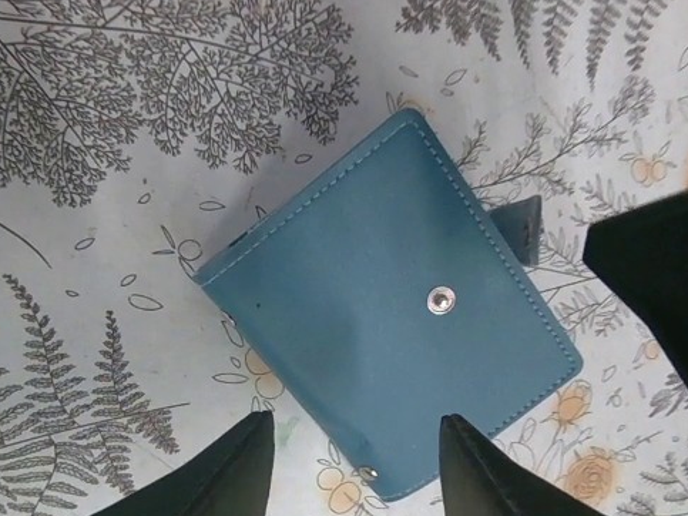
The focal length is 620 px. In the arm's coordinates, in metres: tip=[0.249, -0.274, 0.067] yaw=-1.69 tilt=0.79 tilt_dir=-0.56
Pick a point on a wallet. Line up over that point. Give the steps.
Wallet: at (373, 290)
Where the gripper would land: (302, 384)
Gap right in the image ≈ 0.019 m
Gap up in the image ≈ 0.029 m
Image right, in the arm's axes = (cos(yaw), sin(yaw)) = (cos(-1.69), sin(-1.69)) = (-0.119, -0.993)
Image up, in the arm's axes = (-sin(yaw), cos(yaw)) = (0.993, -0.119)
Move = gap right · image right + gap up · image up = 0.019 · (-0.119, -0.993) + 0.029 · (0.993, -0.119) = (0.027, -0.022) m
Target = tip + move = (0.249, -0.274) + (0.027, -0.022) = (0.276, -0.296) m
Distance to move = √(0.027² + (-0.022)²) = 0.035 m
Already lined up (within 0.02 m)? 0.035 ≥ 0.02, so no
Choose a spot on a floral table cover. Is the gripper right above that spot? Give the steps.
Floral table cover: at (24, 148)
Where the gripper would land: (302, 384)
Gap right in the image ≈ -0.073 m
Gap up in the image ≈ 0.068 m
Image right, in the arm's axes = (cos(yaw), sin(yaw)) = (cos(-1.69), sin(-1.69)) = (-0.119, -0.993)
Image up, in the arm's axes = (-sin(yaw), cos(yaw)) = (0.993, -0.119)
Move = gap right · image right + gap up · image up = -0.073 · (-0.119, -0.993) + 0.068 · (0.993, -0.119) = (0.076, 0.064) m
Target = tip + move = (0.249, -0.274) + (0.076, 0.064) = (0.325, -0.210) m
Distance to move = √(0.076² + 0.064²) = 0.099 m
Lined up (within 0.02 m)? 0.099 ≥ 0.02, so no
